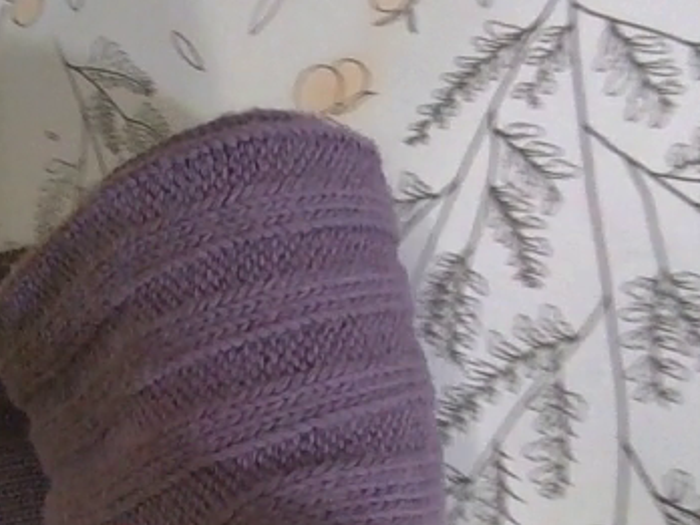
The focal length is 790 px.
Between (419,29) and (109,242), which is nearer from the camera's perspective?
(109,242)

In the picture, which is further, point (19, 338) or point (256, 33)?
point (256, 33)

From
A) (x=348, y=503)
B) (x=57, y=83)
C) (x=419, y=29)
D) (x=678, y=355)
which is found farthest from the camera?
(x=57, y=83)

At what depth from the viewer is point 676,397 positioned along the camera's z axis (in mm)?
111

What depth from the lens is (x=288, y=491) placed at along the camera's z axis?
0.268 feet

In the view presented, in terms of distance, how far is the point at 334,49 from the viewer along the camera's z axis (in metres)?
0.14

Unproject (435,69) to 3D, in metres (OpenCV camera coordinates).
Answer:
(0.014, -0.032, 0.135)

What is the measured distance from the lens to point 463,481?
11.7 cm

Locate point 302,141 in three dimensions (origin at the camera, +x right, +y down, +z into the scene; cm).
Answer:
(-0.6, -1.5, 9.9)

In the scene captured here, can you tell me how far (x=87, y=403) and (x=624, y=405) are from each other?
0.07 meters

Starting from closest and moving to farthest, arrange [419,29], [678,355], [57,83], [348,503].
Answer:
[348,503]
[678,355]
[419,29]
[57,83]

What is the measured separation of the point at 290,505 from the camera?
0.265 feet

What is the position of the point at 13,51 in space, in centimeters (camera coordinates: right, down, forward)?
(-7.2, -4.5, 16.8)

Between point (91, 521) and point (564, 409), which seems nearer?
point (91, 521)

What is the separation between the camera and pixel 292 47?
14.5 centimetres

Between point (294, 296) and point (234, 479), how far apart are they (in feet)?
0.07

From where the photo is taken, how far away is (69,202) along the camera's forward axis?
0.15 m

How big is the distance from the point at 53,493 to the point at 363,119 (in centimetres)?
7.8

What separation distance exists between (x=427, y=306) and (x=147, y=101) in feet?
0.23

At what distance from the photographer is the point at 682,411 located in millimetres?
110

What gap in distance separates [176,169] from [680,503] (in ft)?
0.26

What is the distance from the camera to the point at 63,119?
0.521ft

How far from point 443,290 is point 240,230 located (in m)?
0.04
